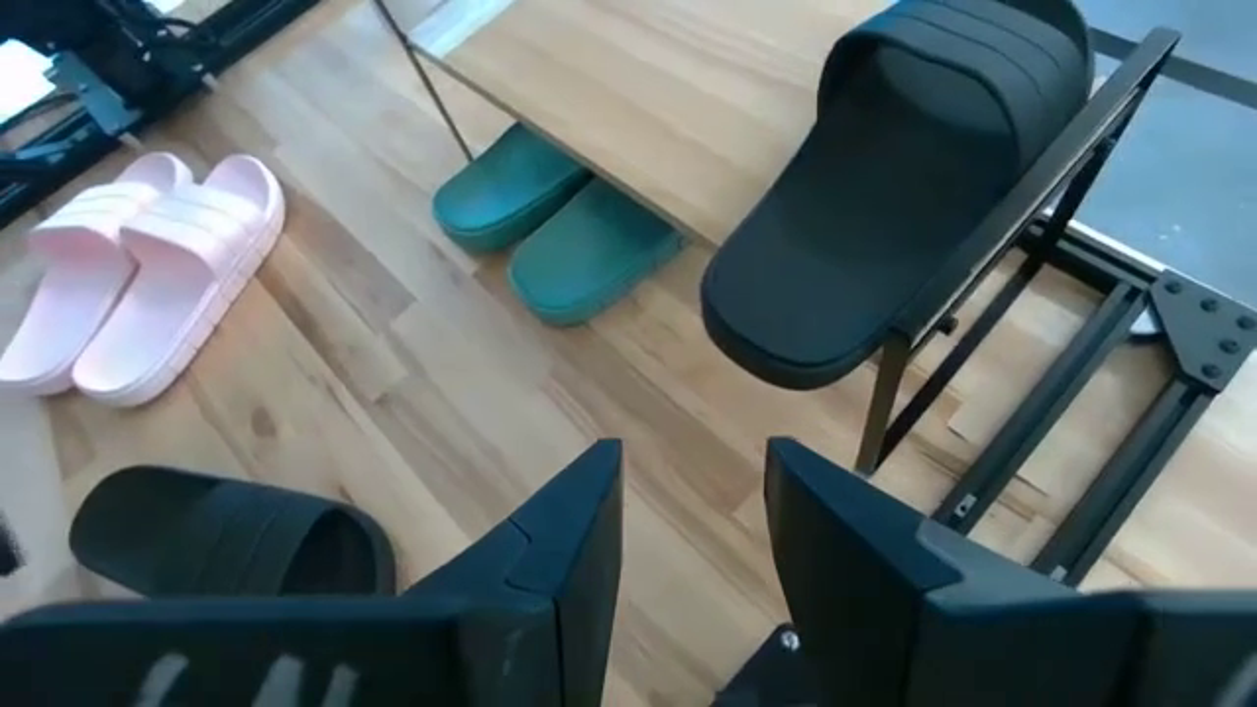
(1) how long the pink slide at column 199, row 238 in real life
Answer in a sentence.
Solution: At full length, the pink slide at column 199, row 238 measures close to 24.8 cm.
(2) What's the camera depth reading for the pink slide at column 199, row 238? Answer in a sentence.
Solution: The range from the camera to the pink slide at column 199, row 238 is 52.7 cm.
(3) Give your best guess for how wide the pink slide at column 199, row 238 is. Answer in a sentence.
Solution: A grasp on the pink slide at column 199, row 238 requires a jaw opening of about 10.8 cm.
